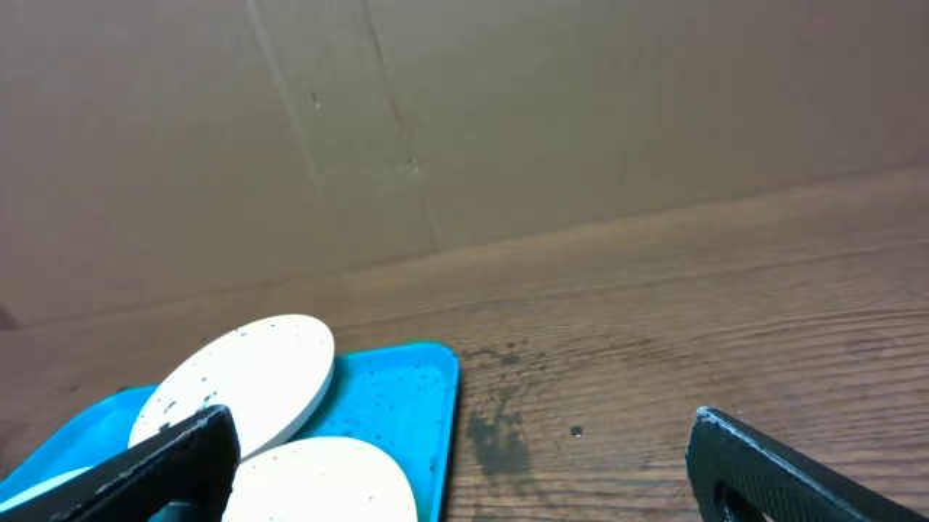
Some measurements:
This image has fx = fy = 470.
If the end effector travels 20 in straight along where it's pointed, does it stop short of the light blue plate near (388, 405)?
no
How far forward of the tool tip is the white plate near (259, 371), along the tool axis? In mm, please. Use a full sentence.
Looking down the gripper's axis, the fingertips are behind the white plate near (259, 371) by 301 mm.
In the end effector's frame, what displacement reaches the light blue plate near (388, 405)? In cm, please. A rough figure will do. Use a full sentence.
The fingertips will meet the light blue plate near (388, 405) after a gripper-frame move of 6 cm to the left, 20 cm down and 23 cm forward.
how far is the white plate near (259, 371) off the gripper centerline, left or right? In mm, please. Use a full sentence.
The left-right offset of the white plate near (259, 371) with respect to the end effector is 200 mm to the left.
